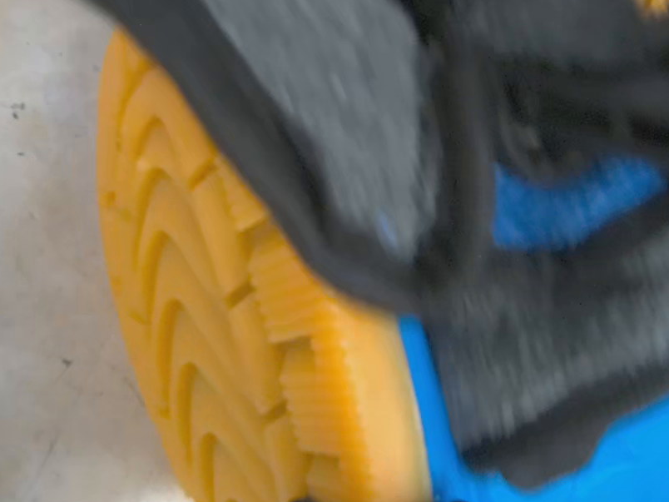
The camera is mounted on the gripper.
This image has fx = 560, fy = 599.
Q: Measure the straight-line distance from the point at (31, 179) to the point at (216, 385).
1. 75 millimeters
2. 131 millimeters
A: 1
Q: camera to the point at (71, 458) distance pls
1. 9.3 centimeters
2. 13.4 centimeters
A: 2
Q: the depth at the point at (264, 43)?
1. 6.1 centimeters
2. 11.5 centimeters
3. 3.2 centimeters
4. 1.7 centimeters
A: 1
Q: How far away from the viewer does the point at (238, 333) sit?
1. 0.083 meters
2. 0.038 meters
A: 1
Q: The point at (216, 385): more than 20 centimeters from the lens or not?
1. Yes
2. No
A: 2
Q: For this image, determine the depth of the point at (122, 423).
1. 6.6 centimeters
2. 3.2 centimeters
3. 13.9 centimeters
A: 3
